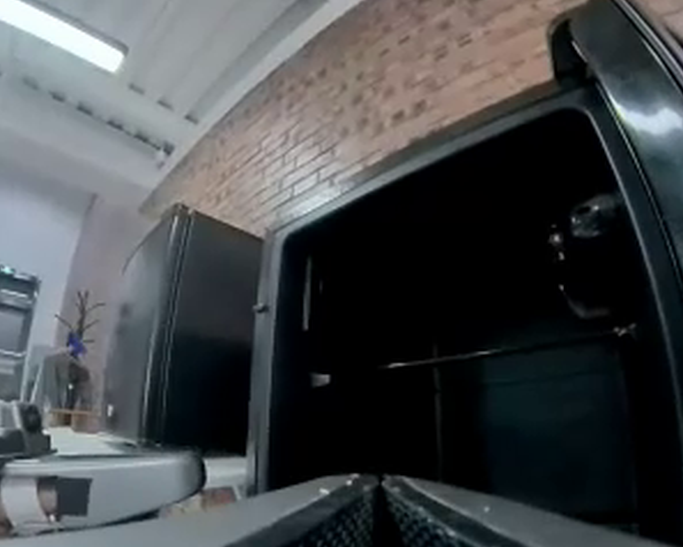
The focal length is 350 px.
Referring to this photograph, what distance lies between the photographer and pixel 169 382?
55.9 cm

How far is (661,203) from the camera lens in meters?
0.115

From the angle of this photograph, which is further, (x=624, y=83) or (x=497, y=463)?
(x=497, y=463)

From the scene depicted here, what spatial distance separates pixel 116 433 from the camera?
590mm

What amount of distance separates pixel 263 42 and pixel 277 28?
13.2 centimetres

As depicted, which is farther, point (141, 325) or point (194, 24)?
point (194, 24)

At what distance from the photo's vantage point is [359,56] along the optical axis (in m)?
1.161

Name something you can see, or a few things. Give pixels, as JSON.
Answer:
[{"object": "shelf", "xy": [495, 350]}]

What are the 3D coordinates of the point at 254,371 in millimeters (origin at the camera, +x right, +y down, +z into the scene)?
(-91, 99, 347)

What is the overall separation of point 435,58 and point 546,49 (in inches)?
12.67

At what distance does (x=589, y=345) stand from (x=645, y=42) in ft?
1.248

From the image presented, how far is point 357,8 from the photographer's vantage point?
1325mm

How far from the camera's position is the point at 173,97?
232.0 cm

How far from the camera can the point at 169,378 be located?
561mm

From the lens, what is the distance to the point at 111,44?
1.499 metres

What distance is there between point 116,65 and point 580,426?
2380 millimetres

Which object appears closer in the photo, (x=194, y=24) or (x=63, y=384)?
(x=194, y=24)

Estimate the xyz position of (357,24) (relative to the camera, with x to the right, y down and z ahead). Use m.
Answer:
(0.043, -1.010, 1.263)
